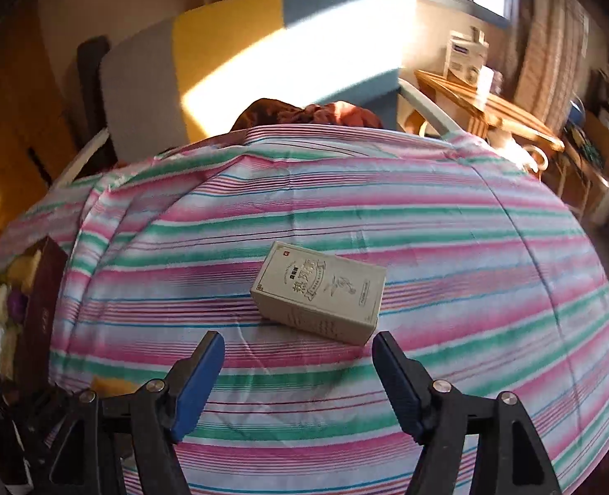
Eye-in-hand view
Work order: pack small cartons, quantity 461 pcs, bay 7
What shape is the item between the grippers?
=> A rectangular box
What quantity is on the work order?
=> The work order lists a quantity of 461 pcs.
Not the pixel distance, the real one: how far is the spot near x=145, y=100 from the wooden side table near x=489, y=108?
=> 120.4 cm
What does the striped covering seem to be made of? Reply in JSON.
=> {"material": "fabric"}
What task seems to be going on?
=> Probably picking up a small box
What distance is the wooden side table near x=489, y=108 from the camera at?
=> 58.2 cm
